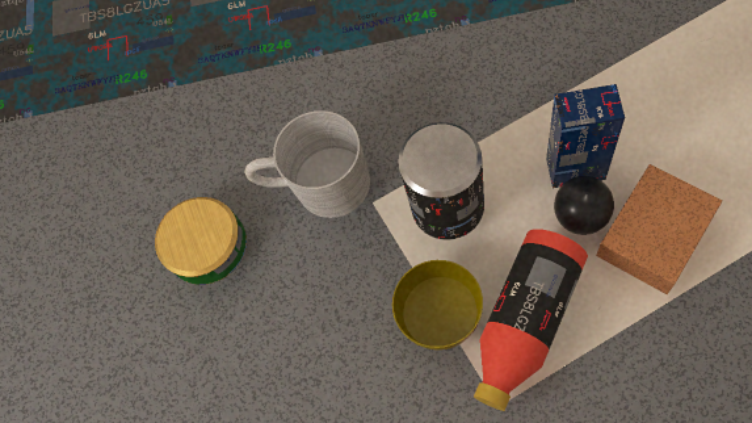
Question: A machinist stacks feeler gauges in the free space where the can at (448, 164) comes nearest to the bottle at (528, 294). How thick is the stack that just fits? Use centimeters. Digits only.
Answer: 5.1

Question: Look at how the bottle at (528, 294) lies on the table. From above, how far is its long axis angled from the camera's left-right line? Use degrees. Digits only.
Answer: 64

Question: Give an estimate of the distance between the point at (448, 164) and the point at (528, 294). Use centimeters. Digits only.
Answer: 13.4

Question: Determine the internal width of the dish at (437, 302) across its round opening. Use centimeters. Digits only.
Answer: 8.2

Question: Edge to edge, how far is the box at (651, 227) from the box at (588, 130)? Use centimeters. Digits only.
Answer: 3.1

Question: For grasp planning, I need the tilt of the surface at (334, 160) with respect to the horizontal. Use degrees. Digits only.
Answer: 0

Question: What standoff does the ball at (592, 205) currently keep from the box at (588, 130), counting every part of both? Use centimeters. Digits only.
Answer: 0.7

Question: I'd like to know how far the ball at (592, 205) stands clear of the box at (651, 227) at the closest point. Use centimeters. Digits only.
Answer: 0.5

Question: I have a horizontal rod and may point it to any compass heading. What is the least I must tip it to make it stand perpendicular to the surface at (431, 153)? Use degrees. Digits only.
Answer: 90

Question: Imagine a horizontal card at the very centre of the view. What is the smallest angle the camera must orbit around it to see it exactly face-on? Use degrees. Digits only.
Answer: 25

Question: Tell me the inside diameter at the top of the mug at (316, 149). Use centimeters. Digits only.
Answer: 8.0

